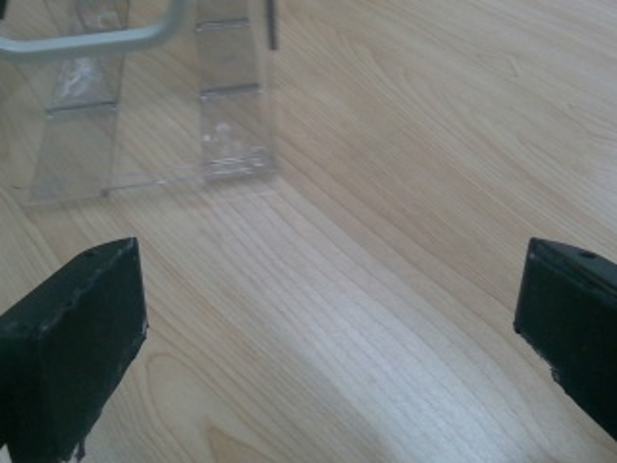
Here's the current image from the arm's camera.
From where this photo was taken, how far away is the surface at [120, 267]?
79mm
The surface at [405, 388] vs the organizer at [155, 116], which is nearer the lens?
the surface at [405, 388]
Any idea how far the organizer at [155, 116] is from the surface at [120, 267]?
215mm
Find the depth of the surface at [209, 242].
219mm
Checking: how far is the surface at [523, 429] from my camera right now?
172mm
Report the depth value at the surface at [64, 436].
62mm
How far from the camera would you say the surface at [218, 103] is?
274mm
